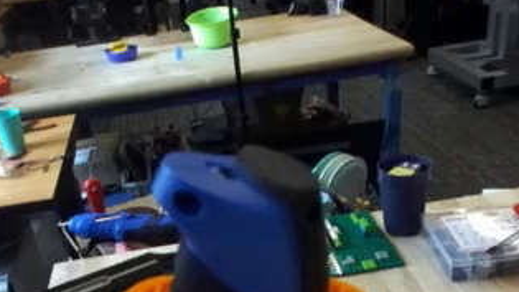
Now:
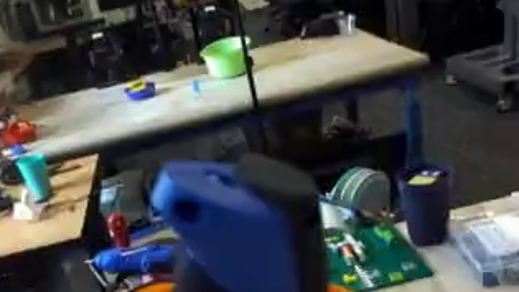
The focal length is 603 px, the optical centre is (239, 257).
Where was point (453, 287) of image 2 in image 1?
[423, 279]
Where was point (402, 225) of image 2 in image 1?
[378, 214]
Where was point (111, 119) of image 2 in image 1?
[89, 79]
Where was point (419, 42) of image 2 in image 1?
[403, 29]
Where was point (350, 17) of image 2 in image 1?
out of view
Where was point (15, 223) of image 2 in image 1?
out of view
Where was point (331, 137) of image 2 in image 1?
[310, 118]
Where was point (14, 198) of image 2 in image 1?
out of view
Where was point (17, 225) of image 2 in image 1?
out of view
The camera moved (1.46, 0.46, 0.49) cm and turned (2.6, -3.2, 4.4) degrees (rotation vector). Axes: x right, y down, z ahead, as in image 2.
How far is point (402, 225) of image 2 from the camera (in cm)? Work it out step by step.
Same point in image 1: (378, 214)
Lens distortion: small
Without the rotation = (378, 214) rotated by (-2.6, 3.2, -4.4) degrees = (411, 229)
Parallax in x = 411 − 402 = 9 px, too small to triangulate
Estimated depth ≈ 90.8 cm
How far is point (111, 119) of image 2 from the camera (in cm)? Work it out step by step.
Same point in image 1: (89, 79)
Lens distortion: small
Without the rotation = (89, 79) rotated by (-2.6, 3.2, -4.4) degrees = (114, 121)
Parallax in x = 114 − 111 = 3 px, too small to triangulate
Estimated depth ≈ 226.0 cm
